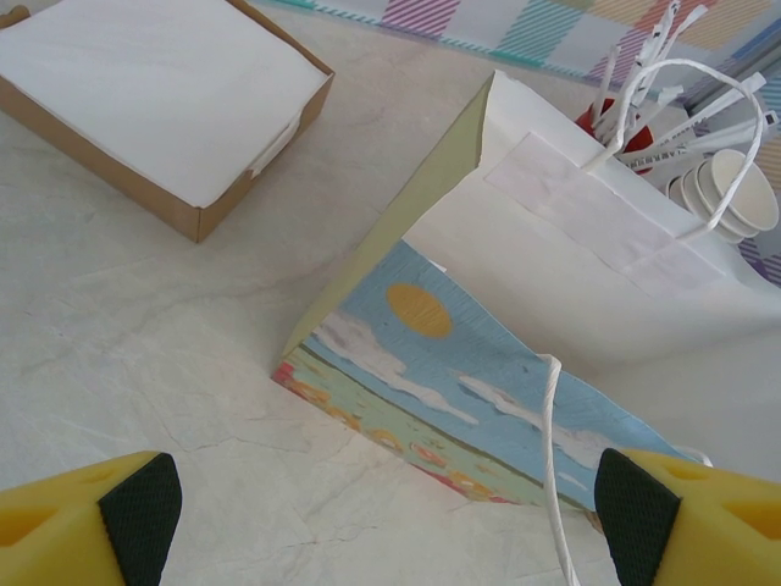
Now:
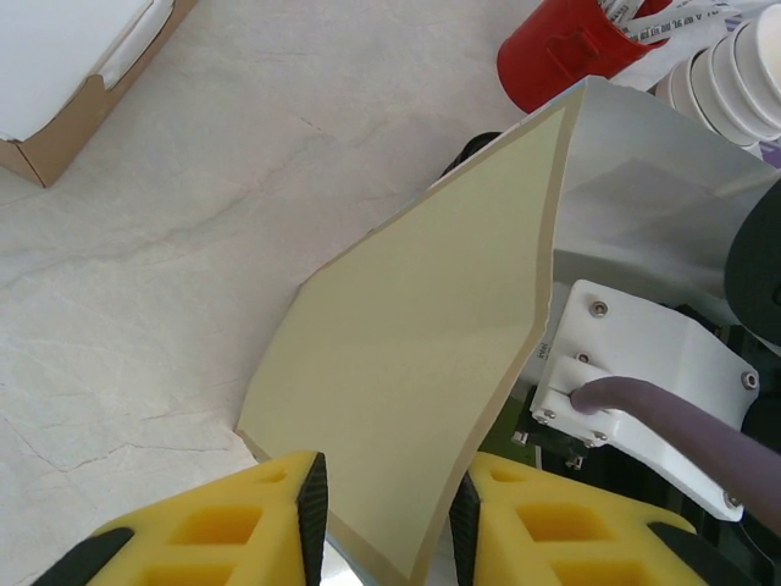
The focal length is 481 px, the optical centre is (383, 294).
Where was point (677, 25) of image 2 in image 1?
[657, 159]
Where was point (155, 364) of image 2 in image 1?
[259, 378]
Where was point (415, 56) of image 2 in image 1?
hidden
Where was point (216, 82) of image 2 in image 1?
[317, 180]
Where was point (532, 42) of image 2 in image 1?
hidden
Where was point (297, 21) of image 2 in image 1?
[375, 142]
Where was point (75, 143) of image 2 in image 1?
[222, 214]
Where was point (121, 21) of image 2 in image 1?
[268, 137]
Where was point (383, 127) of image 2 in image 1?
hidden
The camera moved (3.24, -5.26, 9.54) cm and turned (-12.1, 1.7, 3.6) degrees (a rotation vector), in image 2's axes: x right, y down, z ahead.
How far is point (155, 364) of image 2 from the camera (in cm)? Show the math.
In image 1: (259, 378)
Lens distortion: small
Without the rotation = (259, 378) rotated by (12.1, -1.7, -3.6) degrees = (248, 284)
Shift in x = 248 − 155 = 93 px
Pixels from centre = 248 − 383 = -135 px
Depth = (focal length × move right − pixels from centre × move ahead) ÷ shift = (481 × 3.24 − (-135) × 9.54) ÷ 93 = (1558.44 − (-1287.9)) ÷ 93 = 2846.34 ÷ 93 = 30.6 cm
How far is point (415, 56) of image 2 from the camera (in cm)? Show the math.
In image 1: hidden, so can't triangulate
Depth by eye ≈ 42.3 cm
